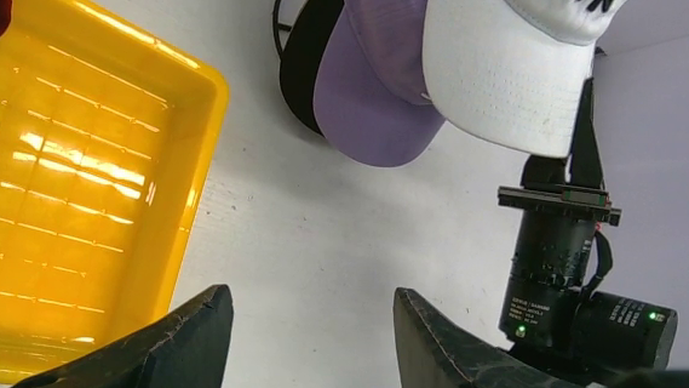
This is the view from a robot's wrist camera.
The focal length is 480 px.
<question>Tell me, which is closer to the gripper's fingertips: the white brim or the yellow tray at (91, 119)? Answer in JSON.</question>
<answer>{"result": "white brim"}</answer>
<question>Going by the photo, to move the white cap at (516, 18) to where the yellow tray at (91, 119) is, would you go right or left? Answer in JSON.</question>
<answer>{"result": "left"}</answer>
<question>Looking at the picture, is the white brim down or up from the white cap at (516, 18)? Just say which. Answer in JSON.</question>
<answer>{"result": "down"}</answer>
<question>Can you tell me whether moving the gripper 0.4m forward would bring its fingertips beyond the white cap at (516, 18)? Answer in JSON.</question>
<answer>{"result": true}</answer>
